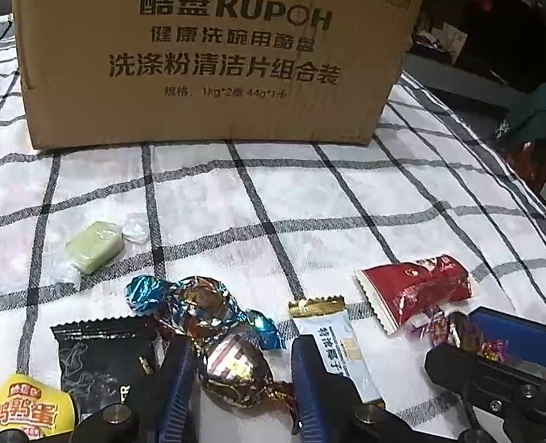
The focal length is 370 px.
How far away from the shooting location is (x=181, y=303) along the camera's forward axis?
0.130 m

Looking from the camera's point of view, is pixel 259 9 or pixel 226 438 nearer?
pixel 226 438

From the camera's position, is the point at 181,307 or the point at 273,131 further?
the point at 273,131

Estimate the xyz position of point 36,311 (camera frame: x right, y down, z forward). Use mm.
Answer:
(-96, 35, 125)

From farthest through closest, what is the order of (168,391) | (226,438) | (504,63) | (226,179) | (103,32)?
(504,63) > (226,179) > (103,32) > (226,438) > (168,391)

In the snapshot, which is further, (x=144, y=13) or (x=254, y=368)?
(x=144, y=13)

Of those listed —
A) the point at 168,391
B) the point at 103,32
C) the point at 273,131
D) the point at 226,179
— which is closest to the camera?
the point at 168,391

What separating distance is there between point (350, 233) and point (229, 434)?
12.2 centimetres

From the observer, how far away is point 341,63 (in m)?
0.208

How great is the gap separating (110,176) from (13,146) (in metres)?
0.081

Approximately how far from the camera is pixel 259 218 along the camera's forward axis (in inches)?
7.50

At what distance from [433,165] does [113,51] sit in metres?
0.242

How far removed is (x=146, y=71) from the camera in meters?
0.178

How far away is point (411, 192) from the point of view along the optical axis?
241 millimetres

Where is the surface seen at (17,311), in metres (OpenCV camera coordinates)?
(-0.105, 0.036, 0.122)

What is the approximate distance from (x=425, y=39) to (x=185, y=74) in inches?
98.76

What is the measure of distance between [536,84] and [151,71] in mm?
3820

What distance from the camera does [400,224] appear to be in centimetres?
21.3

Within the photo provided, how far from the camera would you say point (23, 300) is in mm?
126

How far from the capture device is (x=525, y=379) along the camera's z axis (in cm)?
10.0

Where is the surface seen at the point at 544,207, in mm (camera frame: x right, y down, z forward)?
(255, -19, 278)

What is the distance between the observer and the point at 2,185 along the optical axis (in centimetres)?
16.9

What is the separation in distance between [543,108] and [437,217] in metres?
0.378
